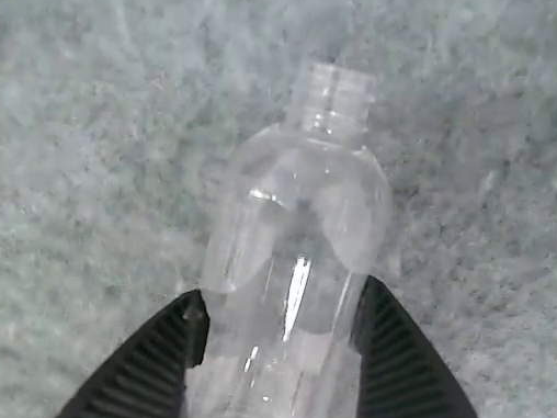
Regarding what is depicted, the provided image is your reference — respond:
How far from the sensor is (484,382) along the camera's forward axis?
164mm

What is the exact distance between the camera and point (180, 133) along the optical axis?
0.139m

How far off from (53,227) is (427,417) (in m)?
0.118

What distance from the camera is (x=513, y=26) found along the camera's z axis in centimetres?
12.6

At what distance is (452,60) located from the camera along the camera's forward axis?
0.424ft

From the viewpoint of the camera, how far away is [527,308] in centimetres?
15.4

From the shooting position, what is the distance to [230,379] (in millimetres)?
154

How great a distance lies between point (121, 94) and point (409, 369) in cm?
10.1

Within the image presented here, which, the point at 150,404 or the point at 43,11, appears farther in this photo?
the point at 43,11

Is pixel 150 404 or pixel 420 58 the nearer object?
pixel 150 404

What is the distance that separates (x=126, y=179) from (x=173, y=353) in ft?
0.196

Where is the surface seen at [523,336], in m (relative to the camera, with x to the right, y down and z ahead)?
(0.080, 0.041, 0.157)

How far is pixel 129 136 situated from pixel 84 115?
0.042ft

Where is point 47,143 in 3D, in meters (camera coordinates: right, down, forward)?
(-0.065, -0.018, 0.143)

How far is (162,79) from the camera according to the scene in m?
0.135

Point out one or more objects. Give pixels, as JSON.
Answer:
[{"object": "clear bottle", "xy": [295, 244]}]

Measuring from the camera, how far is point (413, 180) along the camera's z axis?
0.462 feet
